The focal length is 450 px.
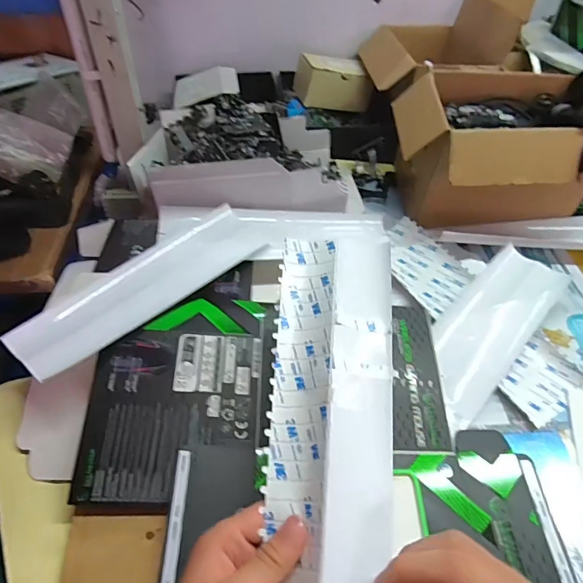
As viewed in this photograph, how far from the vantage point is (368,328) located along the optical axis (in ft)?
1.108

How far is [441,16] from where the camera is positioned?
2.649ft

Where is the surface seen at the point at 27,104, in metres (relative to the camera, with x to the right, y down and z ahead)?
(-0.390, -0.276, 0.662)

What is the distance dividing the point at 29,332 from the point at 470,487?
0.424m

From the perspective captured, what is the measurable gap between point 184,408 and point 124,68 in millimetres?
441

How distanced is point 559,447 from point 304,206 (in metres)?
0.387

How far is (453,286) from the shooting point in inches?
21.83

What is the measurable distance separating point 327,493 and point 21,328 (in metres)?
0.329

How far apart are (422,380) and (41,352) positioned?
361 mm

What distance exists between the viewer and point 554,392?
1.549 feet

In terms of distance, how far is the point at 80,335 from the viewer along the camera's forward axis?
1.400 ft

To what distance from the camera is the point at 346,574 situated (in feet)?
0.821

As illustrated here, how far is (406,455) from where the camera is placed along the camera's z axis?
0.401 metres

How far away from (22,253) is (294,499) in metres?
0.497

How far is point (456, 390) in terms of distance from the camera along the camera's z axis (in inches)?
17.99

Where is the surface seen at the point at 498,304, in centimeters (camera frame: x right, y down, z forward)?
(23.4, 1.4, 50.5)

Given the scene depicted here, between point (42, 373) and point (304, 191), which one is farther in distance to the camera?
point (304, 191)

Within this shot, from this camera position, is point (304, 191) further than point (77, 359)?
Yes

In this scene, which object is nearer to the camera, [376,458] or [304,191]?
[376,458]

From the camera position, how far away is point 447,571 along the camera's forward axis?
0.227m

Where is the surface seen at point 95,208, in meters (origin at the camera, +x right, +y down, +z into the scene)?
(-0.317, -0.134, 0.724)

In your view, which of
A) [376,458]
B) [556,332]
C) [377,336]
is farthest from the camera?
[556,332]

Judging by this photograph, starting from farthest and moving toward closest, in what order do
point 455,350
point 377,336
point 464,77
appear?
point 464,77
point 455,350
point 377,336
